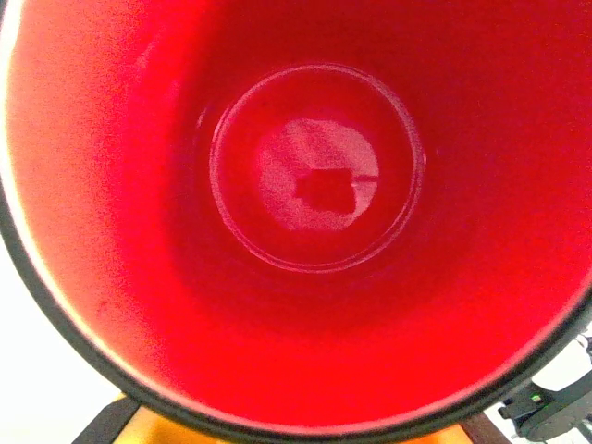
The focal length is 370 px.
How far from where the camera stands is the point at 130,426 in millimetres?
54

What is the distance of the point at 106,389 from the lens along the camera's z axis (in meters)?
0.33

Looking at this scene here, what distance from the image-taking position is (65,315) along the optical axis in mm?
51

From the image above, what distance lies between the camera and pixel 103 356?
0.05m

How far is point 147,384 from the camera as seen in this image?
0.172 ft
